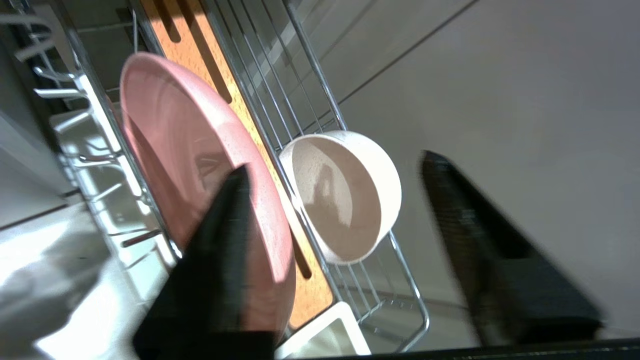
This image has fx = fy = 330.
Operator: How far back from the lens is point column 200, row 32?
A: 26.4 cm
B: 84.7 cm
C: 47.3 cm
D: 14.7 cm
Robot: A
Operator: Length of the straight line joining point column 200, row 32 and point column 208, row 28?
Robot: 0.7 cm
Operator: Do you think point column 208, row 28 or point column 17, row 143 is closer to the camera?
A: point column 17, row 143
B: point column 208, row 28
Robot: B
